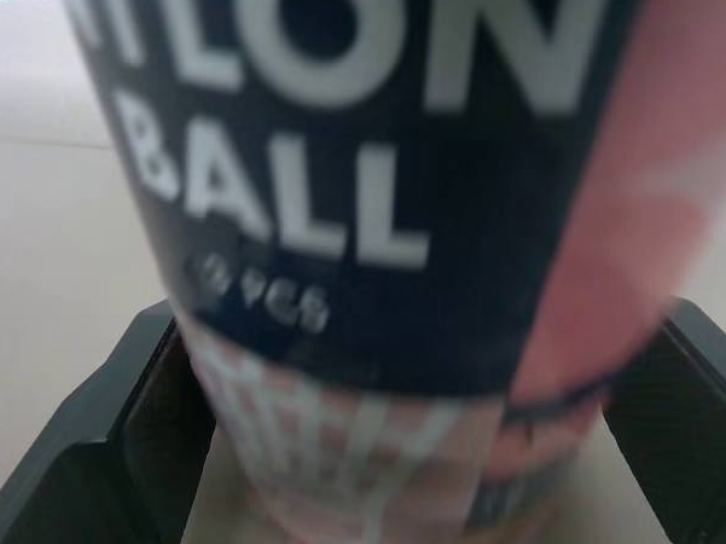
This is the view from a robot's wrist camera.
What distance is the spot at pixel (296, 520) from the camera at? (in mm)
It's roughly 68 mm from the lens.
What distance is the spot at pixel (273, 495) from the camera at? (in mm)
It's roughly 66 mm from the lens.
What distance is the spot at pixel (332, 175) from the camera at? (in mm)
It's roughly 41 mm from the lens.
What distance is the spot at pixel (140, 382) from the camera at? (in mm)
It's roughly 61 mm from the lens.
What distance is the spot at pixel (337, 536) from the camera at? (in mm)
It's roughly 65 mm from the lens.
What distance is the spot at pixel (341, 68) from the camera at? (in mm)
It's roughly 37 mm from the lens.
